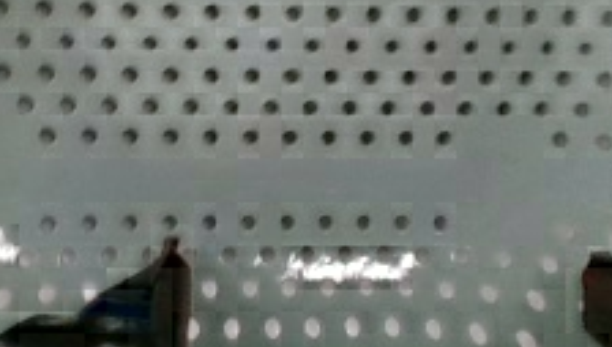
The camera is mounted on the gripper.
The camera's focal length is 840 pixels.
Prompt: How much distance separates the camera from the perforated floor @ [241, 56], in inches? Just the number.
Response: 7.1

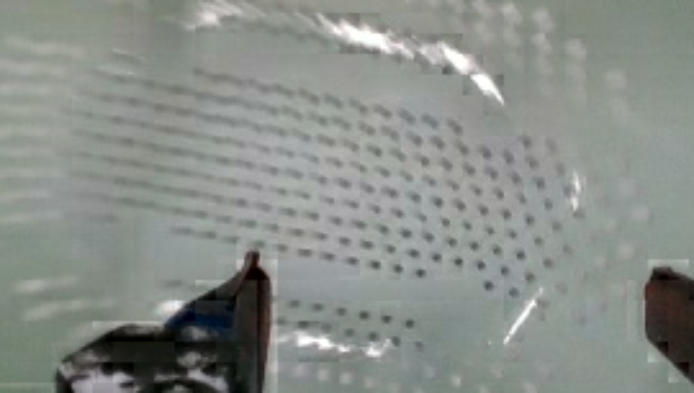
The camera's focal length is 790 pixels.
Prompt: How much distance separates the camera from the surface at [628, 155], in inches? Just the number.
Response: 10.4

